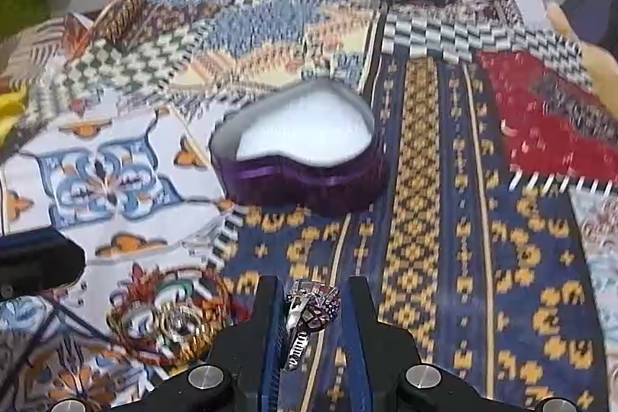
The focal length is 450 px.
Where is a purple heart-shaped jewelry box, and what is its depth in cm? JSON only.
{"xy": [273, 178], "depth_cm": 24.6}
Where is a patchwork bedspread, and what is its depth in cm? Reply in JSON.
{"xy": [533, 250], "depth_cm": 19.3}
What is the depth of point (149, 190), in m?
0.287
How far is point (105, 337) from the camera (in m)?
0.196
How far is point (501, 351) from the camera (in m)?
0.159
